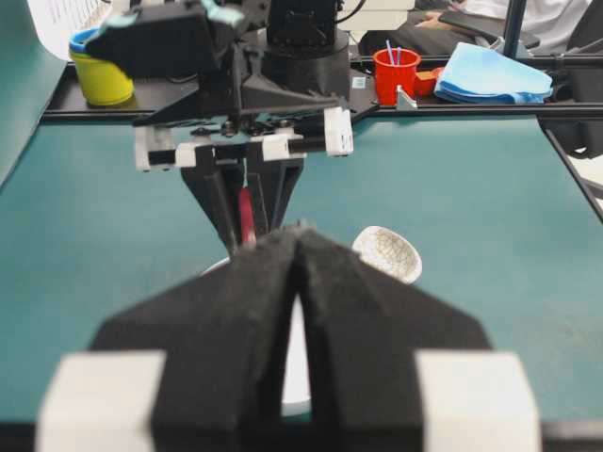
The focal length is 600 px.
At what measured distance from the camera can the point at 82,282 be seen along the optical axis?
1.760 feet

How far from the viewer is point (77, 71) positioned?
2.592 feet

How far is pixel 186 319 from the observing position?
0.229ft

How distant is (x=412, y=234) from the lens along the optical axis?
1.914 ft

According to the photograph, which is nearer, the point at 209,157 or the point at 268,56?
the point at 209,157

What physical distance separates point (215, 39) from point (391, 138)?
459 mm

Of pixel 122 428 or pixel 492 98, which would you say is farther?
pixel 492 98

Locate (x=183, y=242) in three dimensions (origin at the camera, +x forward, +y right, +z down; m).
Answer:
(0.579, -0.104, 0.020)

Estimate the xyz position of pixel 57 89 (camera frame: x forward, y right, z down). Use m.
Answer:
(0.832, -0.324, -0.184)

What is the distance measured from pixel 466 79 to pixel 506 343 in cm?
46.7

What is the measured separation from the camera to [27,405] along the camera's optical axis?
435 millimetres

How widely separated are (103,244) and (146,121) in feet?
0.827

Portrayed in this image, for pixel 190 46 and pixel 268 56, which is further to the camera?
pixel 268 56

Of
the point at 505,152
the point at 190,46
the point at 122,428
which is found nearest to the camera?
the point at 122,428

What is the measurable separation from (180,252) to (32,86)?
0.360m

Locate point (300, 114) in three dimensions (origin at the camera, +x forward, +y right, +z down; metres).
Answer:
(0.354, 0.006, -0.063)

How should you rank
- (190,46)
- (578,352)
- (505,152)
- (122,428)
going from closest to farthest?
(122,428) < (190,46) < (578,352) < (505,152)

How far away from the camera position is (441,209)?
2.023 ft

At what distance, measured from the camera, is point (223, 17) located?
309 millimetres

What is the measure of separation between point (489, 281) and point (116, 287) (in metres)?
0.331

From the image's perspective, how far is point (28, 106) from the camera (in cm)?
74.2

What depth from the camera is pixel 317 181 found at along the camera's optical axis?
66.1cm

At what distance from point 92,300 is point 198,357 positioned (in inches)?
19.15
